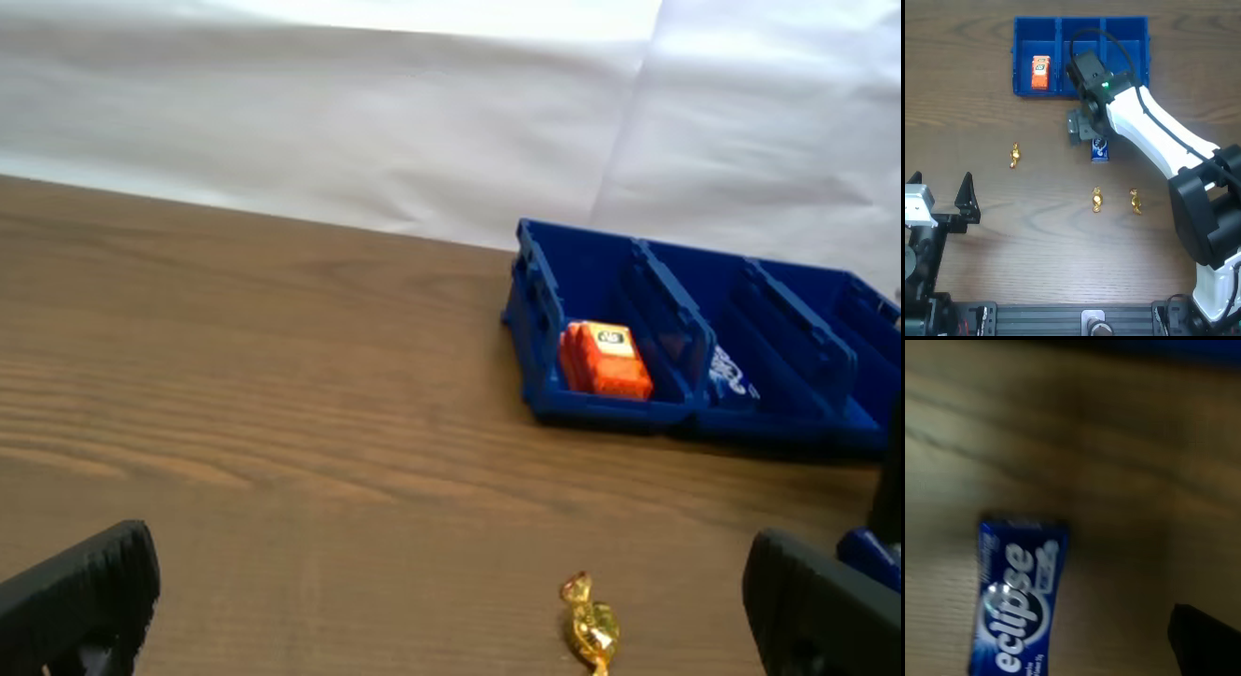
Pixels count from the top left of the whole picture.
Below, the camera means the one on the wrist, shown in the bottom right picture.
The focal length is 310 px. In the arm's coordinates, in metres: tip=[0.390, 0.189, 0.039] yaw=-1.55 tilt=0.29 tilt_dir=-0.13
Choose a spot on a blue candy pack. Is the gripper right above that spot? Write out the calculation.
Blue candy pack: pixel (1016, 597)
Going straight down, the gripper lands at: (1028, 573)
Gap right in the image ≈ -0.004 m
Gap up in the image ≈ -0.010 m
Image right, in the arm's axes = (cos(yaw), sin(yaw)) = (cos(-1.55), sin(-1.55)) = (0.021, -1.000)
Image up, in the arm's axes = (-sin(yaw), cos(yaw)) = (1.000, 0.021)
Move = gap right × image right + gap up × image up = -0.004 × (0.021, -1.000) + (-0.010) × (1.000, 0.021) = (-0.010, 0.004) m
New position = tip + move = (0.390, 0.189) + (-0.010, 0.004) = (0.380, 0.193) m
Length of the move = √((-0.010)² + 0.004²) = 0.011 m
Lined up (within 0.02 m)? 0.011 < 0.02, so yes
